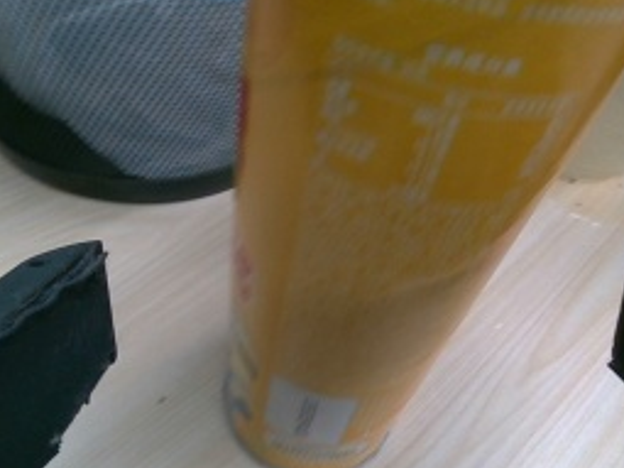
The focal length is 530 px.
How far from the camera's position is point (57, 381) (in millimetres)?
74

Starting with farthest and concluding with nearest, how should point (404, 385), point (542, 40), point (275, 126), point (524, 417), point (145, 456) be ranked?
1. point (524, 417)
2. point (145, 456)
3. point (404, 385)
4. point (275, 126)
5. point (542, 40)

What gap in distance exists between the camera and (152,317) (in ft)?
0.758

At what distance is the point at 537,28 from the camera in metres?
0.072

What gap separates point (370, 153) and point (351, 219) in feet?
0.052

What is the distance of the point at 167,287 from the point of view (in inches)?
9.48

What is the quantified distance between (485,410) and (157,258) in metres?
0.161

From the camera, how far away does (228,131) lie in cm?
25.5

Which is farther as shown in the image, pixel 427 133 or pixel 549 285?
pixel 549 285

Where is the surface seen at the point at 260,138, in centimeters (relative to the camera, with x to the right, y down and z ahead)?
(-1.0, -1.8, 10.3)

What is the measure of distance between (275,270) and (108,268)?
15.0cm

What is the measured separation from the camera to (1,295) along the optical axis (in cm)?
7.0

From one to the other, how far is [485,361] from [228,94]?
16.7cm

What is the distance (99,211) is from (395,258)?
19.9 centimetres

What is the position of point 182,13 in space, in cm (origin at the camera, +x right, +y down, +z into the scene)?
(-5.0, -8.5, 20.6)

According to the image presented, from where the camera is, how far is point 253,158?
0.108 meters

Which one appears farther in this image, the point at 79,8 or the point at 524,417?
the point at 524,417

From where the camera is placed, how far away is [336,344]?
0.128 m

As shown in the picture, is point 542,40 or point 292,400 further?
point 292,400

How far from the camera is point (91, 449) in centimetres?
19.4

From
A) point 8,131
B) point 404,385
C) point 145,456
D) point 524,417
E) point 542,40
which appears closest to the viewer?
point 542,40

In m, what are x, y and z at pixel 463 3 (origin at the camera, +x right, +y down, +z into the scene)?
(0.020, -0.030, 0.069)

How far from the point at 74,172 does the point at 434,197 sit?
8.38 inches
